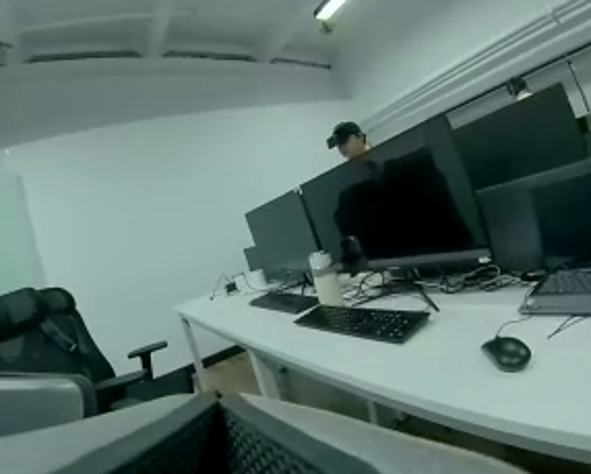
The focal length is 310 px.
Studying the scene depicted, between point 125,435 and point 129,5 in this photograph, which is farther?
point 129,5

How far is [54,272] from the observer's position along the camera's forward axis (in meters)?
2.003

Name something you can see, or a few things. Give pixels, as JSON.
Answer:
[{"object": "mouse", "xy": [509, 350]}]

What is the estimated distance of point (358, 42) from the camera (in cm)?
374.8

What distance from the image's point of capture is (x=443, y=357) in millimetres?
574

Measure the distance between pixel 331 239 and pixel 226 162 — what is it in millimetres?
2244

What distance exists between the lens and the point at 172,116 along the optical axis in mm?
2858

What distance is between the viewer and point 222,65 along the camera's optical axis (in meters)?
3.335

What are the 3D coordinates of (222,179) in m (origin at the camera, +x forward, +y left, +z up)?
(3.038, 0.718, 0.586)

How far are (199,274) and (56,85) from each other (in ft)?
7.492

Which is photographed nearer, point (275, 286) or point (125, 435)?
point (125, 435)

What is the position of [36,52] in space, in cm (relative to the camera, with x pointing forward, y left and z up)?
(213.5, 242.7, 187.9)

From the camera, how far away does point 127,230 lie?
241.4 centimetres

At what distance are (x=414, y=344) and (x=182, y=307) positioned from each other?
166.0 centimetres

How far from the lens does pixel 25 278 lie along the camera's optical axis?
1852 millimetres

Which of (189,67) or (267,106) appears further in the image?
(267,106)

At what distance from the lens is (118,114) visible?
8.334 ft

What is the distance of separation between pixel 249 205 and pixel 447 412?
9.451ft
